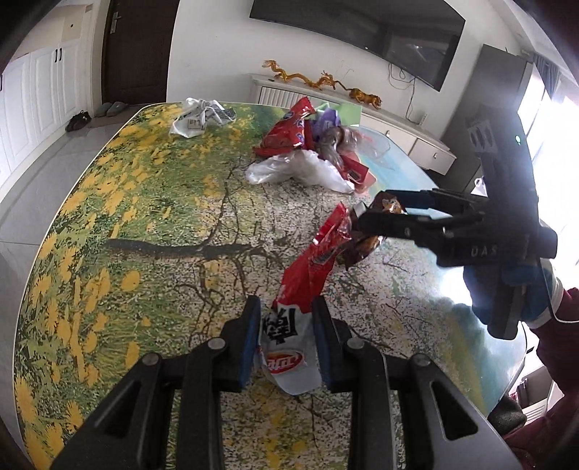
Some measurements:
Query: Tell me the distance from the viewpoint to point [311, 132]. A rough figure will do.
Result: About 0.24m
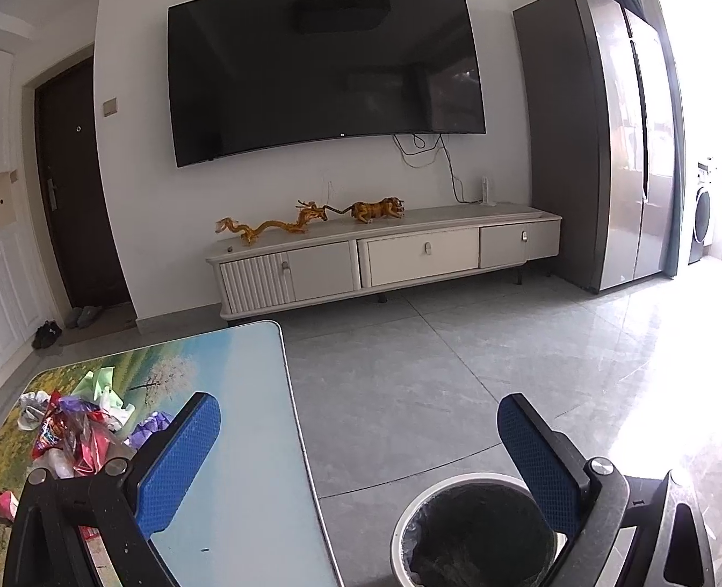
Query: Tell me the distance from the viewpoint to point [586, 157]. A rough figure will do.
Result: About 1.31m
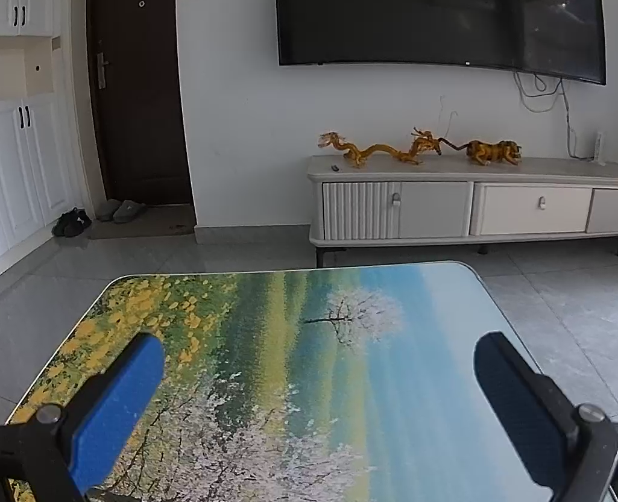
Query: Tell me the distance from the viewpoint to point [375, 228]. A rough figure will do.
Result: About 1.40m
